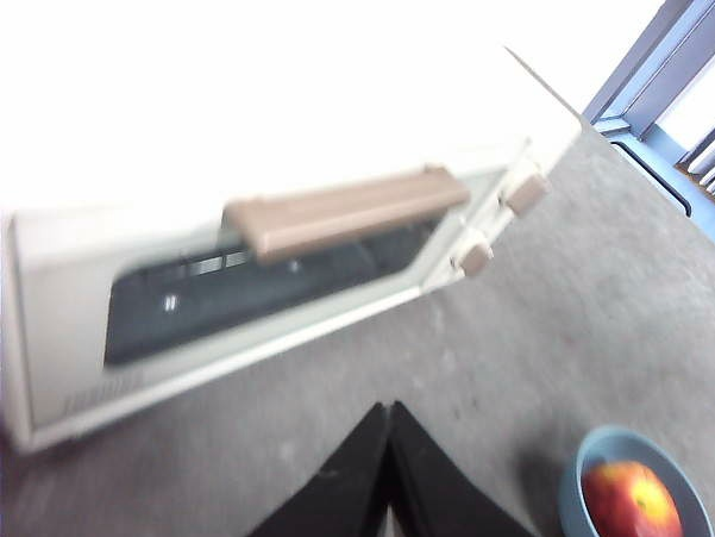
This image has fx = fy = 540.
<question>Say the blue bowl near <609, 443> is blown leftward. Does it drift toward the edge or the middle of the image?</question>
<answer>the middle</answer>
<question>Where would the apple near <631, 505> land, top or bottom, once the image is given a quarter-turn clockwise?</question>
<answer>bottom</answer>
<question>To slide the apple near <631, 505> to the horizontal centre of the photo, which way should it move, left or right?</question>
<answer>left</answer>
